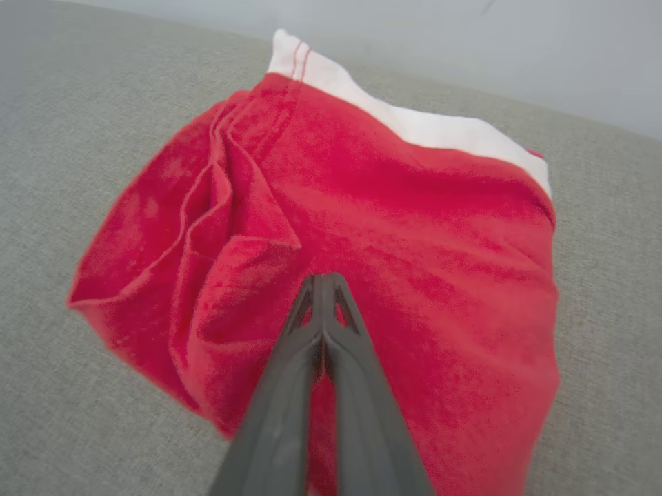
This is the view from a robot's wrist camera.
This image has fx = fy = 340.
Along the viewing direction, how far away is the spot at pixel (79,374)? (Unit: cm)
I'd estimate 14.9 centimeters.
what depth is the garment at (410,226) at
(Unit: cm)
Approximately 14.1 centimeters.
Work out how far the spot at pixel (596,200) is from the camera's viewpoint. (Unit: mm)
195 millimeters.
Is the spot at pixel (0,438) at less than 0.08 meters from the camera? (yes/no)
No.
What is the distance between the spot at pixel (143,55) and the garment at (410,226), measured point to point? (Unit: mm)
Close to 279 millimeters.
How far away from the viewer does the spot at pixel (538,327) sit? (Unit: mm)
Roughly 120 millimeters from the viewpoint.
